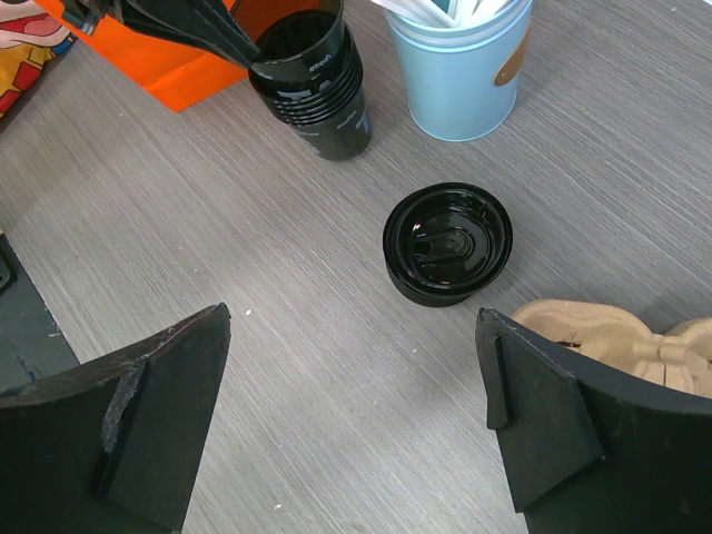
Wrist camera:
please estimate depth for the lids at pixel (446, 243)
Report lengths in centimeters.

33.0

how far is point (306, 458) from point (326, 253) in real life
Report lengths in centimeters.

19.7

Estimate depth: the cup at pixel (310, 79). Report lengths in centimeters.

31.7

Need depth of point (106, 342) from the camera. Report lengths in centimeters.

48.3

Report the point-to-point distance between the lids at pixel (446, 243) and the cup at pixel (310, 79). Report lengths in centimeters.

15.7

